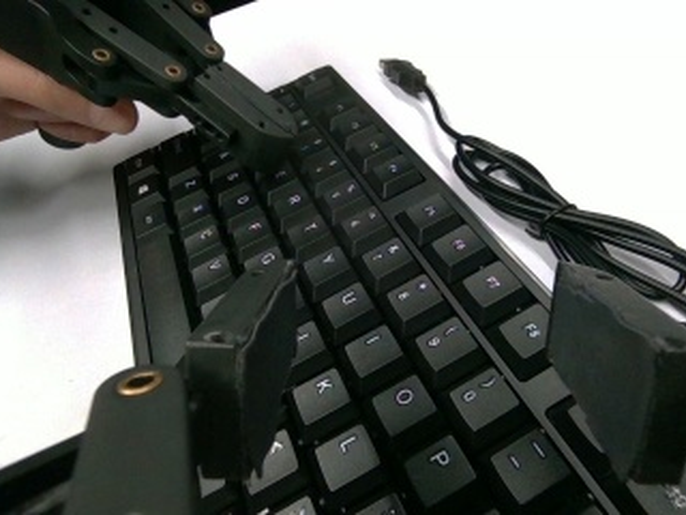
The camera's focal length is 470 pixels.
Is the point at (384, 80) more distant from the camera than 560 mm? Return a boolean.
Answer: false
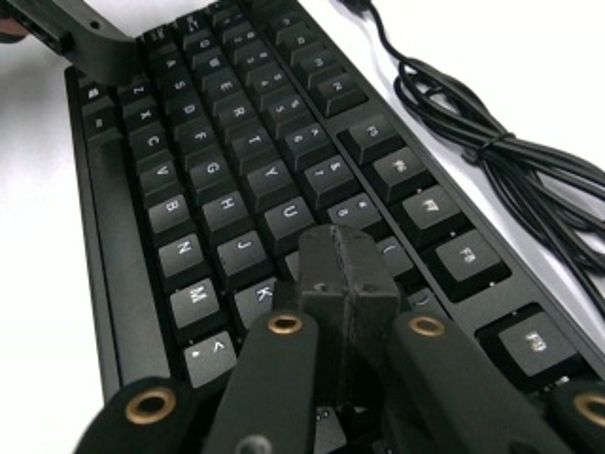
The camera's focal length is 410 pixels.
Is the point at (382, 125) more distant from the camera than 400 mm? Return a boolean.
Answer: false
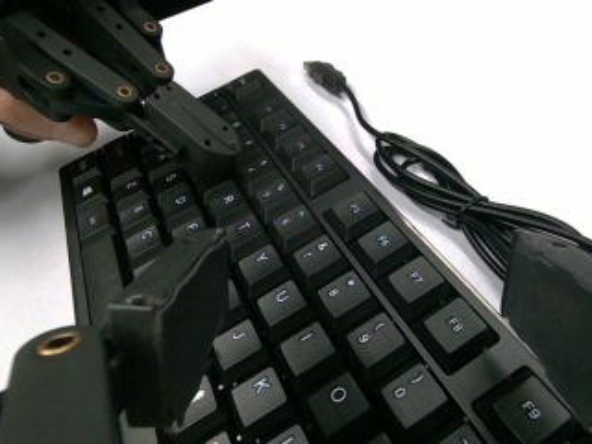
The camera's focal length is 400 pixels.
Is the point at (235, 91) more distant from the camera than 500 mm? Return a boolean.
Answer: false
